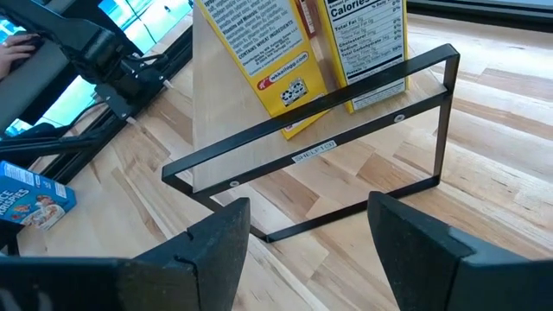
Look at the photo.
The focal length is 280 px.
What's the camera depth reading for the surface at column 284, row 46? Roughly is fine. about 6 inches
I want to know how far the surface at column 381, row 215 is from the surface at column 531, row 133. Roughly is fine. about 12 inches
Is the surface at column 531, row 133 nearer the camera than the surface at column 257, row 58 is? nope
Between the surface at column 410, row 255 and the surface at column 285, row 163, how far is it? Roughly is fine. about 5 inches
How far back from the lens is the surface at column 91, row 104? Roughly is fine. about 27 inches
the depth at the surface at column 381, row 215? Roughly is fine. about 4 inches
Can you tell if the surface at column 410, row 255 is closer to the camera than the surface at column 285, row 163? yep
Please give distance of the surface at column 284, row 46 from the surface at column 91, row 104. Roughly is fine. about 28 inches
